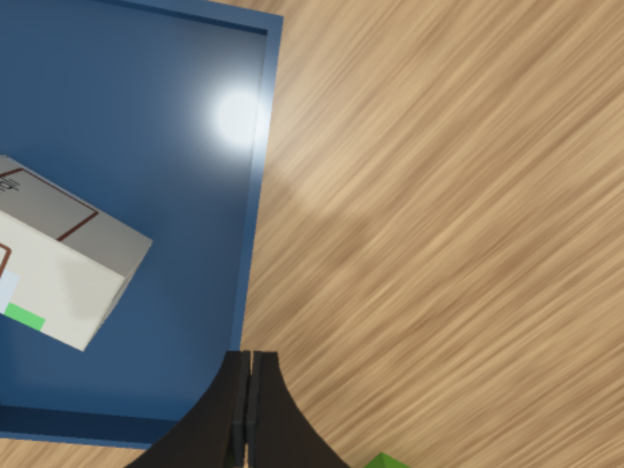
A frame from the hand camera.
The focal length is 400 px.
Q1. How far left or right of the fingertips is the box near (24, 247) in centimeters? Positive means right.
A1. -7.7

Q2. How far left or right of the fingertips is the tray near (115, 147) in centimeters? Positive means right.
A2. -5.7

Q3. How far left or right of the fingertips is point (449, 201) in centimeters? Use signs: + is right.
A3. 8.3

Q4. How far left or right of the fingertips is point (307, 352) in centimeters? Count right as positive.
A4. 2.1

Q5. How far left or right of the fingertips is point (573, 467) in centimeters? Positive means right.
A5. 19.6

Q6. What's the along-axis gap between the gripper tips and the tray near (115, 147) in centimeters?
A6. 7.7

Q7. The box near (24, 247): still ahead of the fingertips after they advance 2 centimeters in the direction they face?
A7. Yes.

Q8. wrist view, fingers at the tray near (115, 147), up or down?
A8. up

